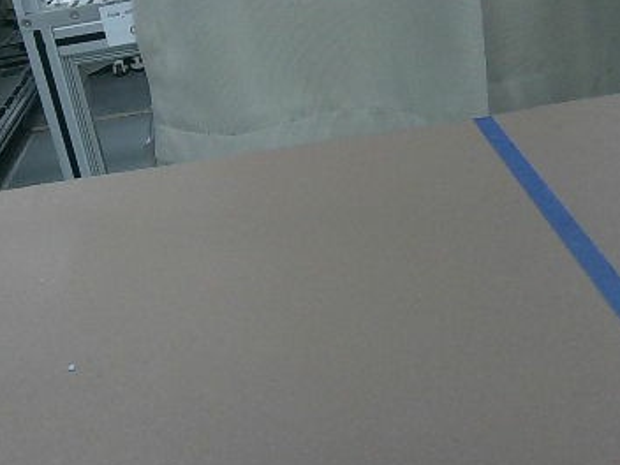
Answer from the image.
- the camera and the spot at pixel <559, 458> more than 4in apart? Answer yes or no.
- Yes.
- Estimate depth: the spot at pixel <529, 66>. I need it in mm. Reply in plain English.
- The camera is separated from the spot at pixel <529, 66> by 1017mm.
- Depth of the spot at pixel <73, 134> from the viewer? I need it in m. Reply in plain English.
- The spot at pixel <73, 134> appears at a camera distance of 1.047m.
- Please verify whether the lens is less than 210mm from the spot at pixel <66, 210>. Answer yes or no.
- No.
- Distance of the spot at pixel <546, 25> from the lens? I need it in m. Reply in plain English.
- Along the camera's viewing axis, the spot at pixel <546, 25> is 0.991m out.
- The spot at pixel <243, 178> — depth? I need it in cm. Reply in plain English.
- The spot at pixel <243, 178> lies at roughly 42.9cm from the camera.
